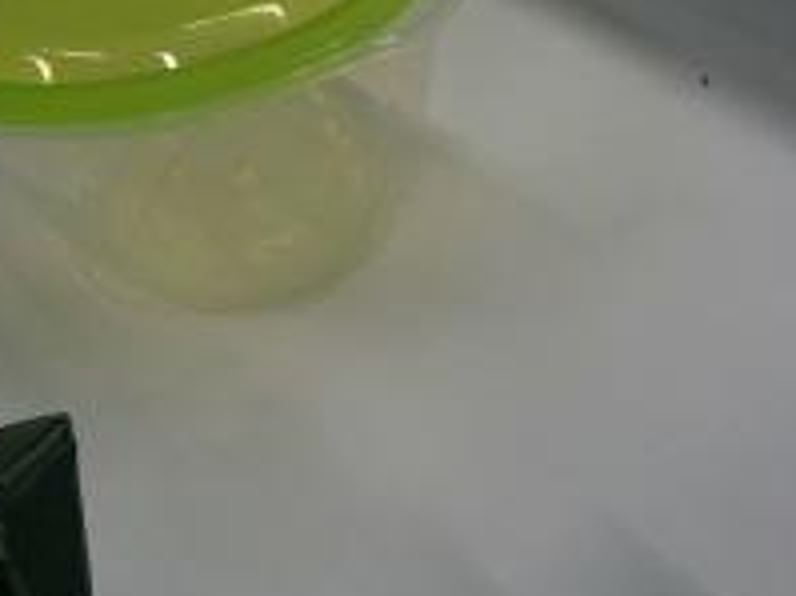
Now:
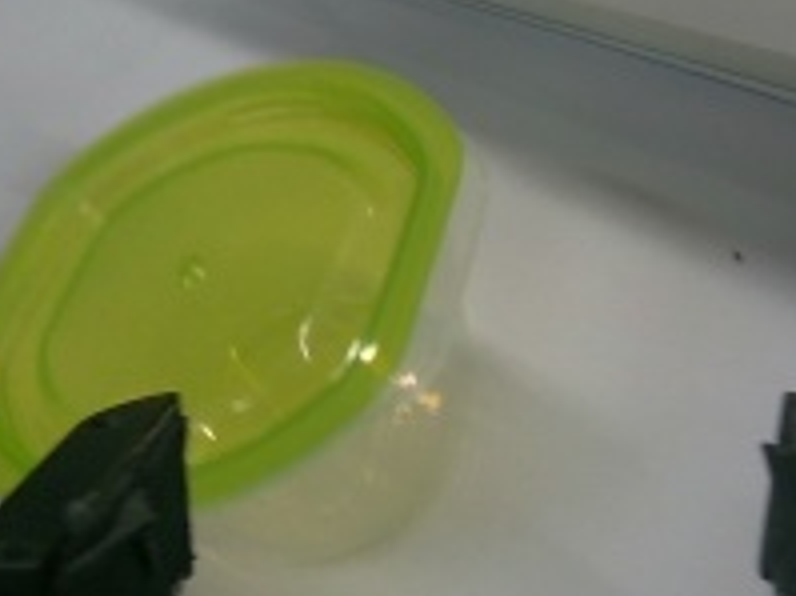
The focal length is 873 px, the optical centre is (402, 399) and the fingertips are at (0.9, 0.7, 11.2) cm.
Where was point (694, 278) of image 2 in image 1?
[659, 94]
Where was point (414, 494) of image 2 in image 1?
[335, 258]
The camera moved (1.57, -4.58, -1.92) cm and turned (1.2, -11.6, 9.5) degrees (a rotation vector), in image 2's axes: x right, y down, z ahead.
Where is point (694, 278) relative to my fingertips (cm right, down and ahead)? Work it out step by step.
Match in image 1: (659, 94)
Lens distortion: small
Corrected for the turn = (659, 94) rotated by (-1.2, 11.6, -9.5) degrees = (804, 35)
Parallax in y = 35 - 278 = -243 px
Pixels from centre = 35 - 399 = -364 px
Depth = (focal length * move down - pixels from centre * move ahead) / parallax = (873 * (-4.58) - (-364) * (-1.92)) / (-243) = (-3998.34 - 698.88) / (-243) = -4697.22 / (-243) = 19.3 cm
Right of the camera = (x - centre x) * depth / focal length = (694 - 402) * 19.3 / 873 = 6.5 cm
Down from the camera = (y - centre y) * depth / focal length = (278 - 399) * 19.3 / 873 = -2.7 cm
Offset = (right, down, depth) - fingertips = (6.5, -2.7, 19.3) - (0.9, 0.7, 11.2) = (5.6, -3.4, 8.1) cm
Between the fingers? no
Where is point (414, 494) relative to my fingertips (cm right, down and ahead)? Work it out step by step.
Match in image 1: (335, 258)
Lens distortion: small
Corrected for the turn = (335, 258) rotated by (-1.2, 11.6, -9.5) degrees = (491, 275)
Parallax in y = 275 - 494 = -219 px
Pixels from centre = 275 - 399 = -124 px
Depth = (focal length * move down - pixels from centre * move ahead) / parallax = (873 * (-4.58) - (-124) * (-1.92)) / (-219) = (-3998.34 - 238.08) / (-219) = -4236.42 / (-219) = 19.3 cm
Right of the camera = (x - centre x) * depth / focal length = (414 - 402) * 19.3 / 873 = 0.3 cm
Down from the camera = (y - centre y) * depth / focal length = (494 - 399) * 19.3 / 873 = 2.1 cm
Offset = (right, down, depth) - fingertips = (0.3, 2.1, 19.3) - (0.9, 0.7, 11.2) = (-0.6, 1.4, 8.1) cm
Between the fingers? no
